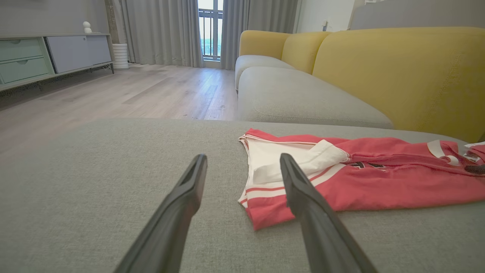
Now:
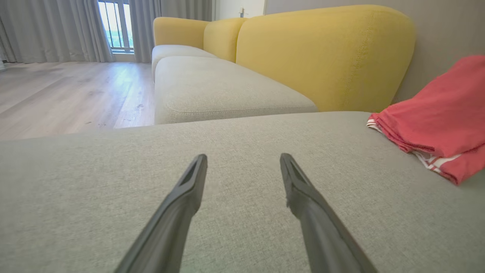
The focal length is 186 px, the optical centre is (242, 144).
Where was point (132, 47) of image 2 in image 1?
[219, 56]
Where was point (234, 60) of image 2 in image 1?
[311, 72]
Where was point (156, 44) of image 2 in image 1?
[240, 54]
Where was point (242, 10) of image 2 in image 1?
[326, 23]
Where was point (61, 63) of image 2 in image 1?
[165, 66]
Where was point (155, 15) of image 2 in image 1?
[242, 28]
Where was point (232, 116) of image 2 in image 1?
[307, 123]
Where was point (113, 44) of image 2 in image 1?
[204, 53]
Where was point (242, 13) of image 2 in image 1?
[325, 26]
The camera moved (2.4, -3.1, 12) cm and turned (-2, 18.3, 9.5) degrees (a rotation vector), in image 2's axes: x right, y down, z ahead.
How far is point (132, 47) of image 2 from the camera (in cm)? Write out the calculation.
Match in image 1: (219, 56)
Lens distortion: small
Without the rotation = (219, 56) rotated by (2, -18.3, -9.5) degrees = (135, 48)
Shift in x = 135 - 132 = 3 px, too small to triangulate
Depth ~ 297.1 cm
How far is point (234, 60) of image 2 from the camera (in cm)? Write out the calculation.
Match in image 1: (311, 72)
Lens distortion: small
Without the rotation = (311, 72) rotated by (2, -18.3, -9.5) degrees = (237, 63)
Shift in x = 237 - 234 = 3 px, too small to triangulate
Depth ~ 153.9 cm
